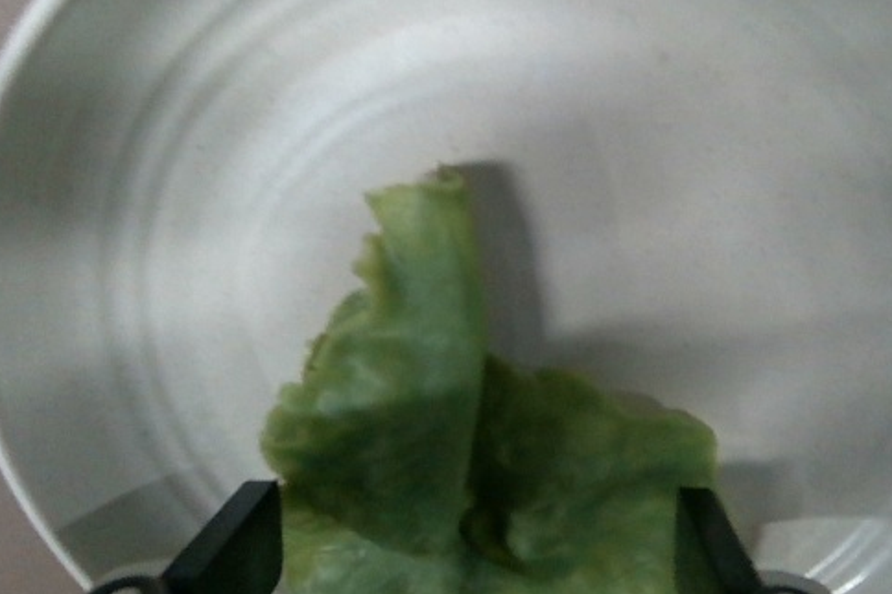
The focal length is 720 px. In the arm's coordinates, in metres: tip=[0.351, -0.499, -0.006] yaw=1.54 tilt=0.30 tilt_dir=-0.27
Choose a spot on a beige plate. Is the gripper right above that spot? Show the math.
Beige plate: at (758, 172)
Where the gripper would land: (478, 525)
Error right in the image ≈ 0.053 m
Error up in the image ≈ 0.085 m
Image right, in the arm's axes = (cos(yaw), sin(yaw)) = (cos(1.54), sin(1.54)) = (0.031, 1.000)
Image up, in the arm's axes = (-sin(yaw), cos(yaw)) = (-1.000, 0.031)
Move = error right * image right + error up * image up = 0.053 * (0.031, 1.000) + 0.085 * (-1.000, 0.031) = (-0.083, 0.056) m
Target = tip + move = (0.351, -0.499) + (-0.083, 0.056) = (0.268, -0.443) m
Length of the move = sqrt((-0.083)^2 + 0.056^2) = 0.100 m
Lined up (within 0.02 m)? 0.100 >= 0.02, so no
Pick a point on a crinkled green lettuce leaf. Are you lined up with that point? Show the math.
Crinkled green lettuce leaf: at (480, 487)
Where the gripper would land: (478, 525)
Error right in the image ≈ 0.003 m
Error up in the image ≈ 0.023 m
Image right, in the arm's axes = (cos(yaw), sin(yaw)) = (cos(1.54), sin(1.54)) = (0.031, 1.000)
Image up, in the arm's axes = (-sin(yaw), cos(yaw)) = (-1.000, 0.031)
Move = error right * image right + error up * image up = 0.003 * (0.031, 1.000) + 0.023 * (-1.000, 0.031) = (-0.023, 0.004) m
Target = tip + move = (0.351, -0.499) + (-0.023, 0.004) = (0.328, -0.495) m
Length of the move = sqrt((-0.023)^2 + 0.004^2) = 0.023 m
Lined up (within 0.02 m)? 0.023 >= 0.02, so no
